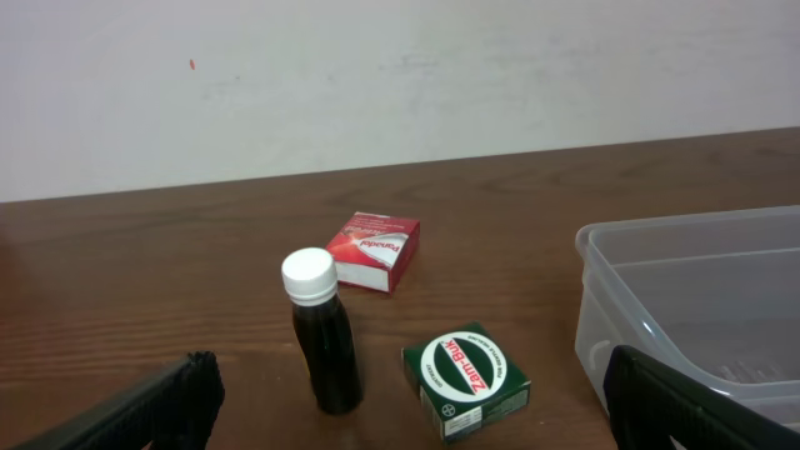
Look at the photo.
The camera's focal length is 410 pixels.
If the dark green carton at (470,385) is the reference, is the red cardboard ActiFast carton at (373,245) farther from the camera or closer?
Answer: farther
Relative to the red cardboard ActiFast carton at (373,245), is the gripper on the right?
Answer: yes
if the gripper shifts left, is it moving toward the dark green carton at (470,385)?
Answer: no
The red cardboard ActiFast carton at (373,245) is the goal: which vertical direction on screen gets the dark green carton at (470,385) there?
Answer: up
